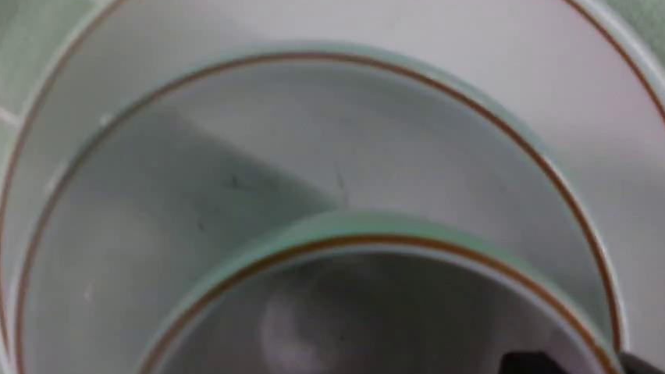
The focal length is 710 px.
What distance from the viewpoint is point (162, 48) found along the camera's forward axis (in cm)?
17.1

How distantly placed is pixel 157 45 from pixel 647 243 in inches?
4.94

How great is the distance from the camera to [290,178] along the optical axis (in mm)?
173

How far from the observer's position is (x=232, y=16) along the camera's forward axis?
0.169m

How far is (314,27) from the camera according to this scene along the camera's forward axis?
0.556 feet

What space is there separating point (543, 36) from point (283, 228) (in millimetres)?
75

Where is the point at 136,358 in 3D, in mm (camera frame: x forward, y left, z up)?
(185, 52, -46)

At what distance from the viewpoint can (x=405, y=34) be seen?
168 mm

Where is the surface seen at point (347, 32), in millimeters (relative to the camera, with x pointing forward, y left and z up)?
(169, -4, 36)

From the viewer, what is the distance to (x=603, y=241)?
0.171 m

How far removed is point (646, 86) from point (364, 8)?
6.5 cm

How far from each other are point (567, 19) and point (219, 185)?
8.8 centimetres

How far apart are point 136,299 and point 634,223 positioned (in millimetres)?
124

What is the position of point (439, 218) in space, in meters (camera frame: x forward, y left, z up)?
(0.174, -0.026, -0.008)

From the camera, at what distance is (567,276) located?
17.2 centimetres

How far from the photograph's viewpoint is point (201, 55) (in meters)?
0.172

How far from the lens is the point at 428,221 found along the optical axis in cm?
17.1

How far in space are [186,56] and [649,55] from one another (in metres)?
0.106
